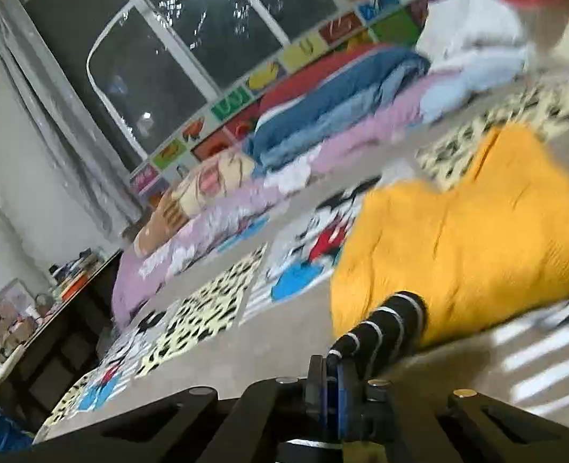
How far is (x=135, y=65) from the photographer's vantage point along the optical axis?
1.545 metres

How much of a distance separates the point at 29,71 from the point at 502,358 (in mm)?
2023

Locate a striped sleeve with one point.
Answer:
(389,324)

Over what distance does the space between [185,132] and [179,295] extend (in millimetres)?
930

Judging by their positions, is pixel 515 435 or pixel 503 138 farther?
pixel 503 138

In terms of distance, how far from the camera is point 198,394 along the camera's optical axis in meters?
0.084

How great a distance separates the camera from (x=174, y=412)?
7.5 cm

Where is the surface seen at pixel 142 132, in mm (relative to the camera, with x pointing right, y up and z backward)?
(-628, 442, -1644)

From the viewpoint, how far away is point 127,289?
1.367m

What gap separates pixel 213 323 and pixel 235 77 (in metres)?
1.228

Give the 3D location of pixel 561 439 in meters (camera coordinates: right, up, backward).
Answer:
(0.049, -0.036, -0.051)

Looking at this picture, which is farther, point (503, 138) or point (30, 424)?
point (30, 424)

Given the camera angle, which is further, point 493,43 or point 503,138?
point 493,43

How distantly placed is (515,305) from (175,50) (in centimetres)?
164.5

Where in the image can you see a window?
[165, 22]

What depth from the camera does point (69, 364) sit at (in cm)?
192.0

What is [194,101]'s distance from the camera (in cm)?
157.5

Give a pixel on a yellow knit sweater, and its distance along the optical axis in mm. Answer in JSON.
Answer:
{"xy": [469, 241], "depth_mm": 210}

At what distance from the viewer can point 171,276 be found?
1144 millimetres

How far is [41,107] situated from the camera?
5.006 ft
